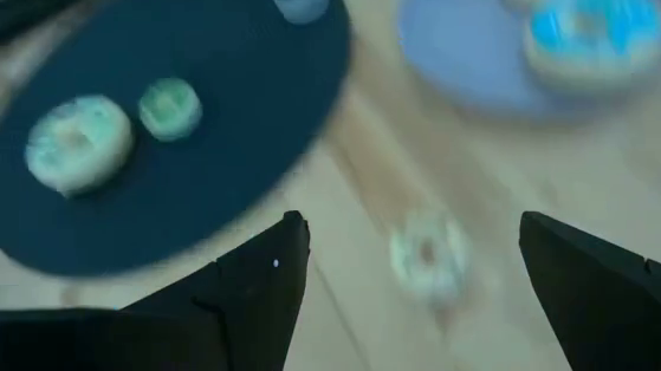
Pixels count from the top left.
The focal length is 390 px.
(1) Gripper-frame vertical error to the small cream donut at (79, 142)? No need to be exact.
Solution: Down by 4 cm
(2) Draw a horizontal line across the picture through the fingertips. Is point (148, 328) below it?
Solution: Yes
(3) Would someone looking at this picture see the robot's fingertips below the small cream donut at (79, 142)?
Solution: Yes
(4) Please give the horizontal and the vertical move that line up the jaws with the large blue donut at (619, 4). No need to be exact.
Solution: Right by 15 cm; up by 7 cm
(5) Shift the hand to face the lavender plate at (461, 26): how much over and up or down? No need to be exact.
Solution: Right by 6 cm; up by 5 cm
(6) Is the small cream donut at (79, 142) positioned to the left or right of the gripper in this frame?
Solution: Left
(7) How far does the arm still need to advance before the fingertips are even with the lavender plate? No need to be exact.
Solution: 24 cm
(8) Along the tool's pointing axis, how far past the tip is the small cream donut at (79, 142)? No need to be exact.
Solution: 20 cm
